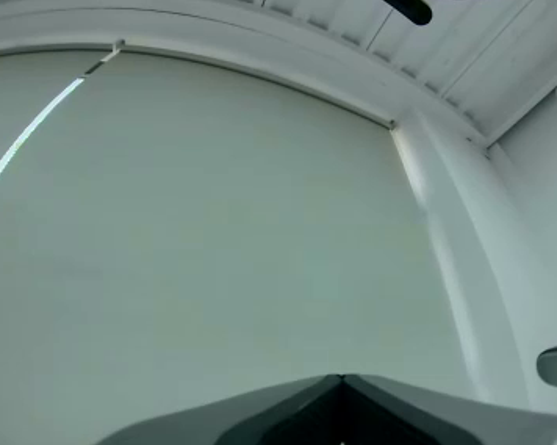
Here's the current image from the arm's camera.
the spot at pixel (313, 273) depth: 66.8 cm
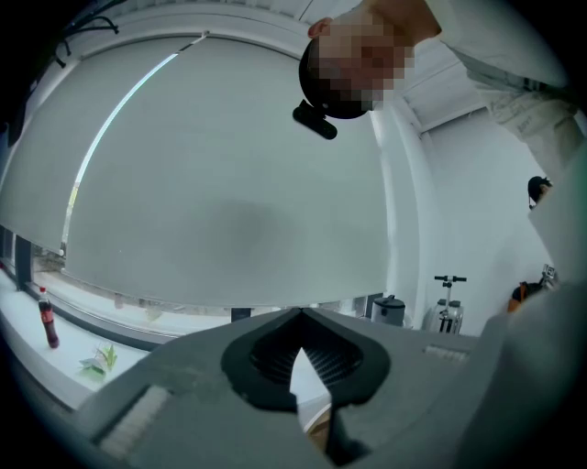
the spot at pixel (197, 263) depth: 38.2 cm
